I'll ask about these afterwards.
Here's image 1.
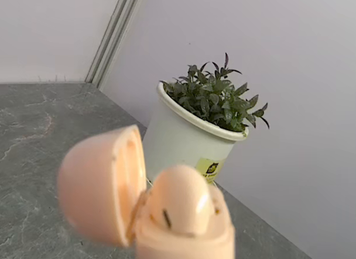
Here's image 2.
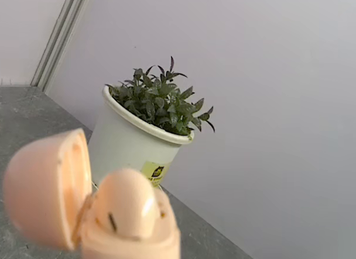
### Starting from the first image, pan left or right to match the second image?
right

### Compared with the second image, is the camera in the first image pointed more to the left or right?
left

